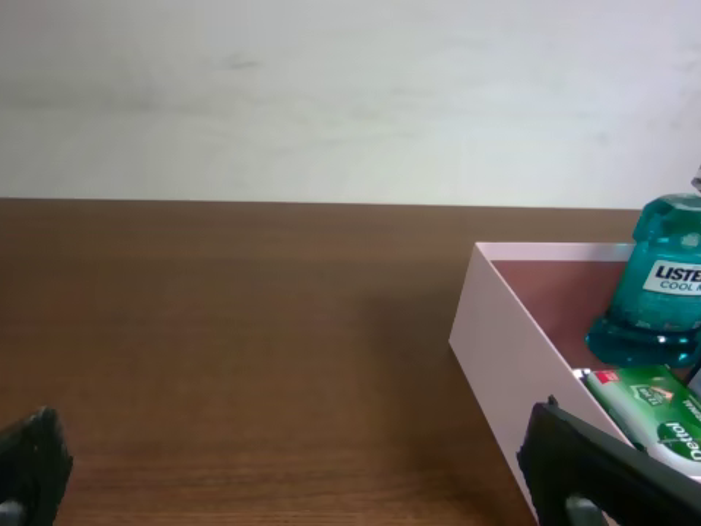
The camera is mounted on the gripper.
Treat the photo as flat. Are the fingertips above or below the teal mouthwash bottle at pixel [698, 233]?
below
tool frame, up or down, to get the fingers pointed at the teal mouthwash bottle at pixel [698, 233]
down
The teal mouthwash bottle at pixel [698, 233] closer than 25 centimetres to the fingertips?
no
